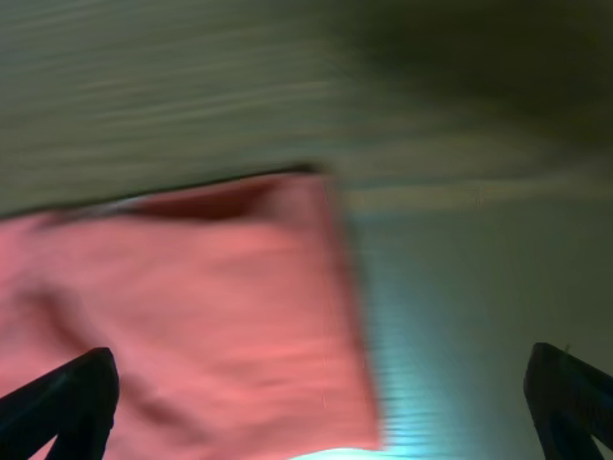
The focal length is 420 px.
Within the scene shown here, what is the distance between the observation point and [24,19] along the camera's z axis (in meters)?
0.277

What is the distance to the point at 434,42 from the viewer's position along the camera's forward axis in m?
0.236

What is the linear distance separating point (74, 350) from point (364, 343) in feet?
0.640

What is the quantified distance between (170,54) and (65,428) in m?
0.238

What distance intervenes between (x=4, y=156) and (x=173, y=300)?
0.153 metres

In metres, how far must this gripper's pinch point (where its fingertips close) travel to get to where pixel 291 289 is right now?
0.163

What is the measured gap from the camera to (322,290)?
255 millimetres

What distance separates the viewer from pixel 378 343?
0.251m

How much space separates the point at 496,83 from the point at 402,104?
0.175 ft

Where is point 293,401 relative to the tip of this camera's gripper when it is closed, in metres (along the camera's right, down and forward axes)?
(-0.011, 0.074, 0.167)

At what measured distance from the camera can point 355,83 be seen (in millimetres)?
245

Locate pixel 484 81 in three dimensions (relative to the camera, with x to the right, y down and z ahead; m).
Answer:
(0.102, -0.085, 0.233)

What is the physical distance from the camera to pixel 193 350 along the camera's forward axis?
27.1 cm

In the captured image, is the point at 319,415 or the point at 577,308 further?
the point at 319,415

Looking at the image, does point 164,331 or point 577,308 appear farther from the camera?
point 164,331

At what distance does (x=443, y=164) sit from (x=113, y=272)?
0.726ft

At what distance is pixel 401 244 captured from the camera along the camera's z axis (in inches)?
9.67

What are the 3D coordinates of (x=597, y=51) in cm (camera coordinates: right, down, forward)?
(16.1, -9.9, 22.3)

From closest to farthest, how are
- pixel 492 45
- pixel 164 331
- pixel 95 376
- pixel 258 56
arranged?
1. pixel 95 376
2. pixel 492 45
3. pixel 258 56
4. pixel 164 331

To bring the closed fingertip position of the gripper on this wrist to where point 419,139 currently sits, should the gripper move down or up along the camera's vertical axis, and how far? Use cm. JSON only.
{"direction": "up", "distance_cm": 8.7}

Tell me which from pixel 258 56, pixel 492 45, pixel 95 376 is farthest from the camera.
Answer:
pixel 258 56

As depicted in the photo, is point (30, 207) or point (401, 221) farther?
point (30, 207)

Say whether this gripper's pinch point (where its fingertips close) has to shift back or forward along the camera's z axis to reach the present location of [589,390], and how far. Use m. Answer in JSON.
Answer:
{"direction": "back", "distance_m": 0.022}

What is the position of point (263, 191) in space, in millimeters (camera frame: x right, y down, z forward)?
(-26, -24, 257)

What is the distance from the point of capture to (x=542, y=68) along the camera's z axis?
8.96 inches

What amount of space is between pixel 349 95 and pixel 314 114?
23mm

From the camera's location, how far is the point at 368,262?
24.9 centimetres
